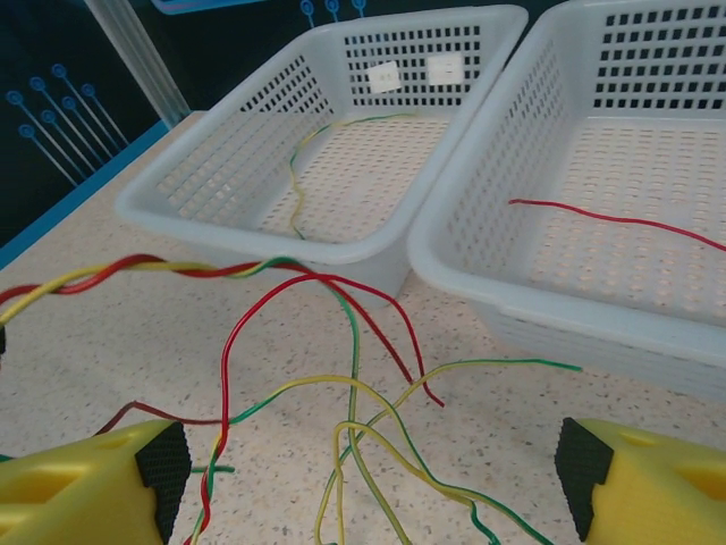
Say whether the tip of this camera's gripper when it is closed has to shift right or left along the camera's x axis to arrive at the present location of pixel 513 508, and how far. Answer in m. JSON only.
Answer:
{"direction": "right", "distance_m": 0.079}

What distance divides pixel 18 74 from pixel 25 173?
13.0 centimetres

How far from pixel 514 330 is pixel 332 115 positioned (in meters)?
0.398

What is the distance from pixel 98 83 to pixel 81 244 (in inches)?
11.66

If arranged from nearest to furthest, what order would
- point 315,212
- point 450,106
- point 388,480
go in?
point 388,480 < point 315,212 < point 450,106

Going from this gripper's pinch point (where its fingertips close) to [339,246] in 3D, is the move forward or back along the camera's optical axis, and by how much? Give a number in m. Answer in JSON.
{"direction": "forward", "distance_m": 0.160}

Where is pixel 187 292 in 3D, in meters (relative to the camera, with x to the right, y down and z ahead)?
(-0.171, 0.015, 0.428)

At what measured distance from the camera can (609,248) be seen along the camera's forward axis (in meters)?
0.324

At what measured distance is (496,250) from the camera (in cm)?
31.2

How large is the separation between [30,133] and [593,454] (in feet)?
2.540

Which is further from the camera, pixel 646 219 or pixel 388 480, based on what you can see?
pixel 646 219

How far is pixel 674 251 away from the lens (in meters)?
0.307

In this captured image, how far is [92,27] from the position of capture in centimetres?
65.2

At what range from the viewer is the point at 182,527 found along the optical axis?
276mm

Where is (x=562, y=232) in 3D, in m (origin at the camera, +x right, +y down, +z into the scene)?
(0.155, -0.035, 0.347)

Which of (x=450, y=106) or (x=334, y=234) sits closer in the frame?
(x=334, y=234)

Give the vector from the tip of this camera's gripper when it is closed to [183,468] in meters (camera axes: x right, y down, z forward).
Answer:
(-0.040, 0.006, 0.001)

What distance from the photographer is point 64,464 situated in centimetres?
7.2

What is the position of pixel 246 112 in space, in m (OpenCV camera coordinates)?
(-0.121, -0.169, 0.456)

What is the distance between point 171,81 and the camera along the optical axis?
740mm

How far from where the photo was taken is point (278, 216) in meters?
0.462

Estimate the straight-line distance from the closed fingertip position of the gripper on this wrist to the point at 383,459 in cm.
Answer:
19.6

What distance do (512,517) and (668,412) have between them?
10.7cm

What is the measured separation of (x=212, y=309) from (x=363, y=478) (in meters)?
0.213

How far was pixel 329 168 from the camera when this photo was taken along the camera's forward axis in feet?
1.627

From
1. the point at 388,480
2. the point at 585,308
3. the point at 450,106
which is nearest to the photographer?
the point at 585,308

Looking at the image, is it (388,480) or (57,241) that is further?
(57,241)
